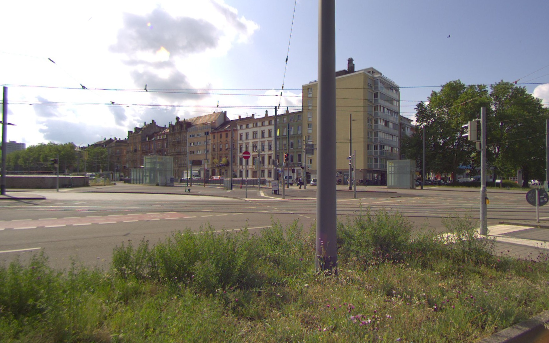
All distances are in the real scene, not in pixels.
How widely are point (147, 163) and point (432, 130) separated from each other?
52297 millimetres

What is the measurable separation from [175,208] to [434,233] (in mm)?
10076

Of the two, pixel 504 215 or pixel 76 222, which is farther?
pixel 504 215

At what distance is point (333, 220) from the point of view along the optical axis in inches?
422

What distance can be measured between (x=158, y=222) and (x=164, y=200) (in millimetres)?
8126

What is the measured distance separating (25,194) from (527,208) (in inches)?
1113

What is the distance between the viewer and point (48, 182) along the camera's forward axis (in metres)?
33.2

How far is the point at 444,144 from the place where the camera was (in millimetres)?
63542

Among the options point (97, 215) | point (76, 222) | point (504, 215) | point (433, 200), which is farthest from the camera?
point (433, 200)

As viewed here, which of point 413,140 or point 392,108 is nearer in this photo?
point 413,140

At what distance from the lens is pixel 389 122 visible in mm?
71181

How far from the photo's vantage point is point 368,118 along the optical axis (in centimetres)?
6635

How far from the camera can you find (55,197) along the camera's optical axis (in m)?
18.7

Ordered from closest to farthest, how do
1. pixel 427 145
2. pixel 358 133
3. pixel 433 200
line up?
pixel 433 200 → pixel 427 145 → pixel 358 133

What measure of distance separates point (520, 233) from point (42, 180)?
4028 cm

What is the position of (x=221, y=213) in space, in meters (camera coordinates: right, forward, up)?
(-2.10, 12.05, -1.59)

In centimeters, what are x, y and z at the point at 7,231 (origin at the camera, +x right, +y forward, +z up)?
(-669, 764, -145)

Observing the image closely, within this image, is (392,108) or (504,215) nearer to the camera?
(504,215)

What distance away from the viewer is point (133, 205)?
1441 cm

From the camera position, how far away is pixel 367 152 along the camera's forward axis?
6553 cm

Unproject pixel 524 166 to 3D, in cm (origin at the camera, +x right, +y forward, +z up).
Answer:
(5208, 6506, 101)

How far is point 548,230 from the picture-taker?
29.3ft

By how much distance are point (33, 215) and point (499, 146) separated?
232 ft
